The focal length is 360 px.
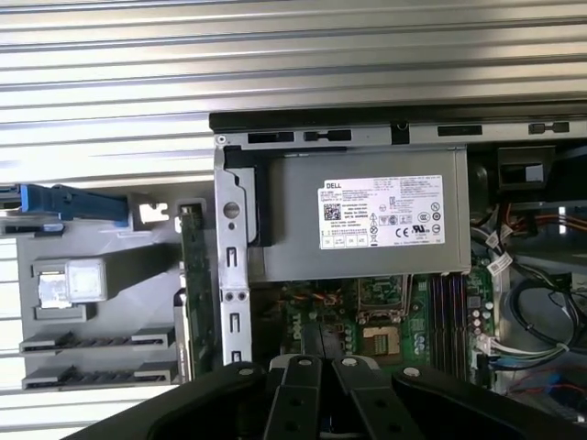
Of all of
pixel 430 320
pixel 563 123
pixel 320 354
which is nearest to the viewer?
pixel 320 354

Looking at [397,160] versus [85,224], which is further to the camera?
[85,224]

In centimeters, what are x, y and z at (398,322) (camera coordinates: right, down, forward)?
(10.6, 10.0, 36.7)

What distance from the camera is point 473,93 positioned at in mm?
374

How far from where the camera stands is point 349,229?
0.734ft

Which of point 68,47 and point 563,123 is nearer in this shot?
point 563,123

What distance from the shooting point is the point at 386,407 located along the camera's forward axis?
8.7 cm

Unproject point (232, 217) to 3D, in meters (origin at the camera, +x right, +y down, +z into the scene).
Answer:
(-0.035, -0.004, 0.209)

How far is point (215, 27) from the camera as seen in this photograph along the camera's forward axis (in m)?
0.375

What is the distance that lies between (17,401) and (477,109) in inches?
19.84

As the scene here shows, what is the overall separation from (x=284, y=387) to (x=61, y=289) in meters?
0.350

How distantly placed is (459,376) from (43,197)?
0.394 m

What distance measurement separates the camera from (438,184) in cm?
22.4

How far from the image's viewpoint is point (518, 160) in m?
0.225

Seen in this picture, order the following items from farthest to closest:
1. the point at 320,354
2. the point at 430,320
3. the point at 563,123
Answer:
the point at 430,320 > the point at 563,123 > the point at 320,354

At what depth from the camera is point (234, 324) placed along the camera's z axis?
0.682 ft

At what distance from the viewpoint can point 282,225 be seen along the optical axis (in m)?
0.223

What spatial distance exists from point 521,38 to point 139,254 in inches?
17.04

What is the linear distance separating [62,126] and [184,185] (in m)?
0.145

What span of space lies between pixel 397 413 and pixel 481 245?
33.9 centimetres

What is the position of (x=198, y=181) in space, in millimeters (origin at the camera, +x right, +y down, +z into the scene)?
(-98, -43, 374)

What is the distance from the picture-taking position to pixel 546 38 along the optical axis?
372mm

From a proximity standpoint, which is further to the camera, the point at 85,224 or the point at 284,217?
the point at 85,224
